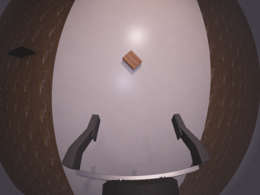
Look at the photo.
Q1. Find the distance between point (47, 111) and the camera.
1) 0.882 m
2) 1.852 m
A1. 1

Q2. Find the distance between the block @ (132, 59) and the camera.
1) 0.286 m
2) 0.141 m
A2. 1

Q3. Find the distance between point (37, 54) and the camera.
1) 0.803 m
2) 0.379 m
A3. 1

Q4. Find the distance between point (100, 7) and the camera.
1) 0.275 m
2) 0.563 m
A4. 1

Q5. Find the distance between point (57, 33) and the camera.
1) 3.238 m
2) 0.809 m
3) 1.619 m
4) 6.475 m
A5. 2

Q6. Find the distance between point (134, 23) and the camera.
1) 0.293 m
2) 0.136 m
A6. 1

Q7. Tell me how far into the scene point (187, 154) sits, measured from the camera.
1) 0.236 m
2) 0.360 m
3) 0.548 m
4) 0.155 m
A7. 2

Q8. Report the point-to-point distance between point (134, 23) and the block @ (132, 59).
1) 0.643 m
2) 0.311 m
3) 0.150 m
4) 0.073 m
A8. 3

